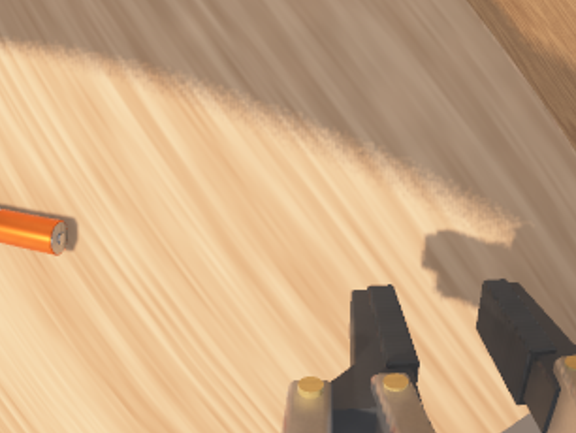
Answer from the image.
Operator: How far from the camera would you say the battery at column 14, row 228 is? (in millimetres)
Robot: 194
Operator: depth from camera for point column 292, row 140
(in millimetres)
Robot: 190
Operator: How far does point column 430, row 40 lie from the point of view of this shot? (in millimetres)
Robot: 179
